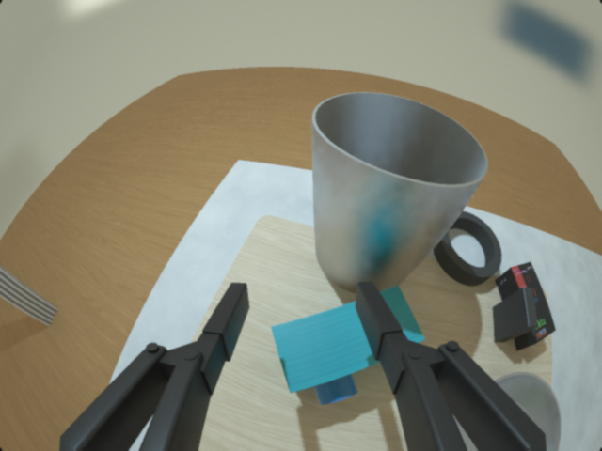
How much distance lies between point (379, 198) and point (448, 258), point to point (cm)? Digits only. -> 17.6
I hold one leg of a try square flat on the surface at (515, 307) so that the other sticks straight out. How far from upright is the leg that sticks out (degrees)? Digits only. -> 90
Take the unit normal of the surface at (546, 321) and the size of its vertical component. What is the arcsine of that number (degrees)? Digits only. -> 90
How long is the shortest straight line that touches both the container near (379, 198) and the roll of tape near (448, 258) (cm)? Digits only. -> 3.1
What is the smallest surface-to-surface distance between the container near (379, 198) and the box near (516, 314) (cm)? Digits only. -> 12.2
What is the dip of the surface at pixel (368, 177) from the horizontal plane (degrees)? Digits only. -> 89
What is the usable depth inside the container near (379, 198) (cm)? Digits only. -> 15.6
